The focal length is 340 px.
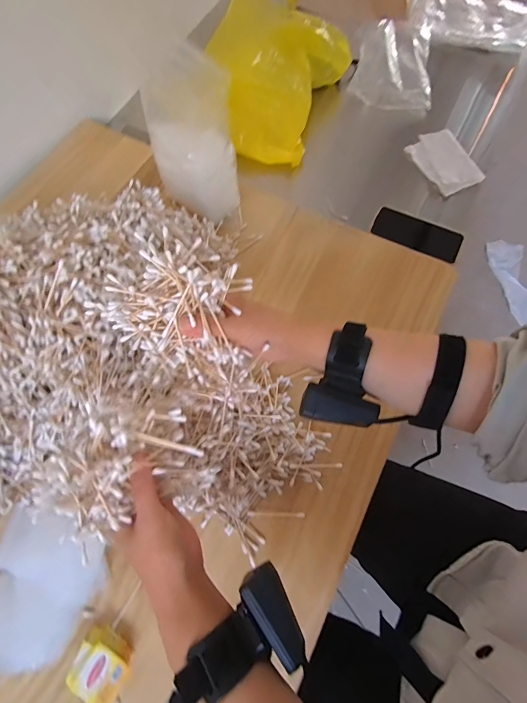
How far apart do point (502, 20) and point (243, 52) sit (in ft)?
2.40

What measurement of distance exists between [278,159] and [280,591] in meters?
0.73

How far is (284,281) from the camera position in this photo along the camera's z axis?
0.57 meters

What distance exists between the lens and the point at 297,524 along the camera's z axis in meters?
0.42

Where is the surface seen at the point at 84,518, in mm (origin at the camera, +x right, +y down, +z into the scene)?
(-142, 132, 269)

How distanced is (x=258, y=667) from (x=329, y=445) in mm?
251

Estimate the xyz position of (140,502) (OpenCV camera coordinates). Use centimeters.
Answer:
(-10.1, 12.4, 27.8)

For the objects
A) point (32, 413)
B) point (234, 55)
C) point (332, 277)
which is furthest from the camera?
point (234, 55)

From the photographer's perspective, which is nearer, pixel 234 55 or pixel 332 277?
pixel 332 277

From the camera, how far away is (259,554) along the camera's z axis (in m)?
0.41

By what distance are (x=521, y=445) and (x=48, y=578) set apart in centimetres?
51.8

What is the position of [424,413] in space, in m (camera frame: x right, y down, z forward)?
(0.145, 0.056, 0.304)

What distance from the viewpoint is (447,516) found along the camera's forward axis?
45.8 cm

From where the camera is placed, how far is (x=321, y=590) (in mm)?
398

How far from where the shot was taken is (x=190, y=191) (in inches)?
21.22

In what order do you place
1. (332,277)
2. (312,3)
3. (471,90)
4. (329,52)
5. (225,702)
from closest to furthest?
(225,702) → (332,277) → (329,52) → (471,90) → (312,3)

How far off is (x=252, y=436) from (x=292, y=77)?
730mm

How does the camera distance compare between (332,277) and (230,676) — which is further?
(332,277)

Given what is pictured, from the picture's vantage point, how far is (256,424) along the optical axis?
434mm

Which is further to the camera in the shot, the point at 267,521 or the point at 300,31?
the point at 300,31

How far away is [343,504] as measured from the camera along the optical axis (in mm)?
435

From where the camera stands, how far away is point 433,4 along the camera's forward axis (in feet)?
2.91

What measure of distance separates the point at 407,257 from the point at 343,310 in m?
0.14
